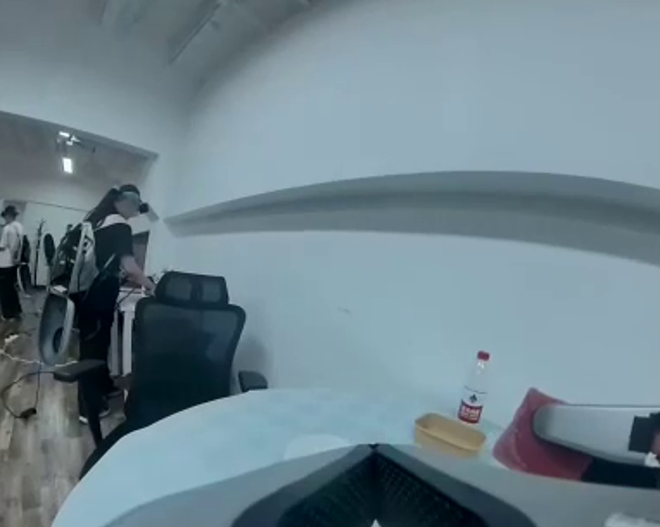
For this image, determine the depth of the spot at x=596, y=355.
49.4 cm
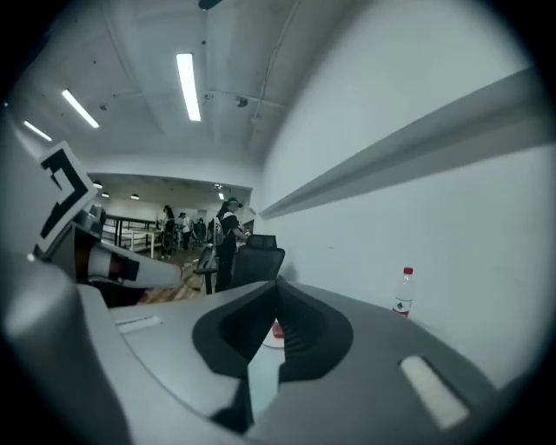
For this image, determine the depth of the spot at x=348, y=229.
78.4 cm
